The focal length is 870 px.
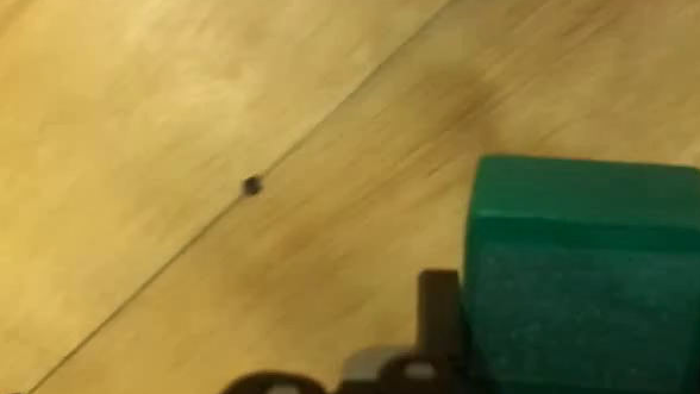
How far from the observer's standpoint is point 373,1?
25.2 centimetres

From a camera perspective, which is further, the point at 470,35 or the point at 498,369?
the point at 470,35

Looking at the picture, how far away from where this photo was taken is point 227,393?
0.390ft

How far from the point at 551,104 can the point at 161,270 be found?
127 mm

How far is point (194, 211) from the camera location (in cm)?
26.6

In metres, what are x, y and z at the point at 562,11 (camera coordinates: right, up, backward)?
(0.060, 0.052, -0.247)

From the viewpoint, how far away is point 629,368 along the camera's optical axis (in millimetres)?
143

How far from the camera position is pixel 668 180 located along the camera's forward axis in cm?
15.8

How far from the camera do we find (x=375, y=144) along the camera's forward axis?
0.846ft

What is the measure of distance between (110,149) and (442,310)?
0.150 meters

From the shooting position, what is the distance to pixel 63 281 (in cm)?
27.3

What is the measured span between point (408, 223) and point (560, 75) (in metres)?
0.061

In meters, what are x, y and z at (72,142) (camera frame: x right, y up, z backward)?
(-0.080, 0.015, -0.266)

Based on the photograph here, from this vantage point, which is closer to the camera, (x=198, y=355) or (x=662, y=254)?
(x=662, y=254)

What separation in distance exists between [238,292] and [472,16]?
0.107 m

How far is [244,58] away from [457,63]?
61 millimetres

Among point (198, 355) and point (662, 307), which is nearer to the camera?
point (662, 307)

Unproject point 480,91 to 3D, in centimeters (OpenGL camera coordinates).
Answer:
(3.8, 3.0, -25.3)

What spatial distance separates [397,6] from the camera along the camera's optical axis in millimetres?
251

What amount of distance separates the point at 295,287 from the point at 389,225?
3.5cm

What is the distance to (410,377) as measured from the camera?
0.396ft
